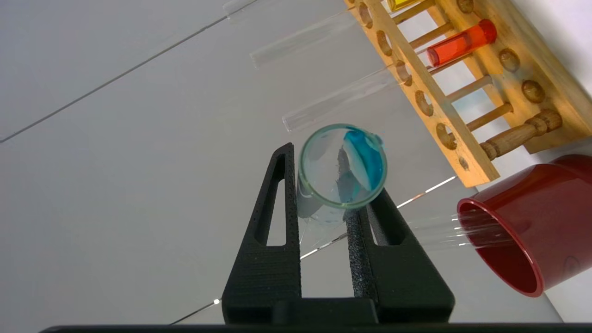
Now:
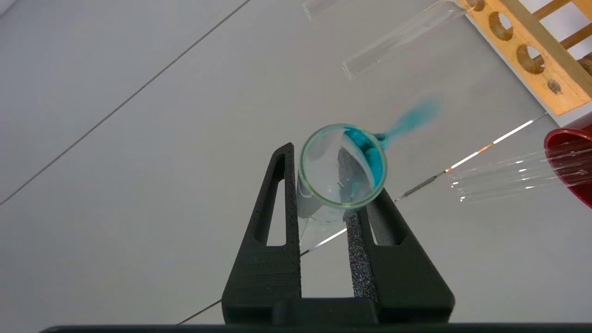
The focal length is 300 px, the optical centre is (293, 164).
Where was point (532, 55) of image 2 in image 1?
[447, 131]
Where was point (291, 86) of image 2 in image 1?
[239, 120]
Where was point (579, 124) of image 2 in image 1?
[481, 197]
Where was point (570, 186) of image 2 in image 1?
[477, 248]
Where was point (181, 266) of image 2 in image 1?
[97, 300]
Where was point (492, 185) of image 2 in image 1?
[418, 234]
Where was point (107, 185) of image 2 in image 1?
[19, 202]
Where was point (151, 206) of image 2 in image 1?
[71, 230]
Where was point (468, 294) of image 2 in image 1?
out of view
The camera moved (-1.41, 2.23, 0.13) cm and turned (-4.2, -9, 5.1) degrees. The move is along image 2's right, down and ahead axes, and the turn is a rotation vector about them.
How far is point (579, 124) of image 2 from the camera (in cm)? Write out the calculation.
Same point in image 1: (481, 197)
Lens distortion: small
Without the rotation = (481, 197) rotated by (4.2, 9, -5.1) degrees = (555, 156)
Disparity in y = 156 - 124 = 32 px
Pixels from centre = 156 - 164 = -8 px
Depth = (focal length × move down - pixels from centre × move ahead) / disparity = (300 × 2.23 - (-8) × 0.13) / 32 = (669 - (-1.04)) / 32 = 670.04 / 32 = 20.9 cm
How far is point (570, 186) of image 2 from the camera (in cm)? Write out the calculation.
Same point in image 1: (477, 248)
Lens distortion: small
Without the rotation = (477, 248) rotated by (4.2, 9, -5.1) degrees = (552, 213)
Disparity in y = 213 - 186 = 27 px
Pixels from centre = 213 - 164 = 49 px
Depth = (focal length × move down - pixels from centre × move ahead) / disparity = (300 × 2.23 - 49 × 0.13) / 27 = (669 - 6.37) / 27 = 662.63 / 27 = 24.5 cm
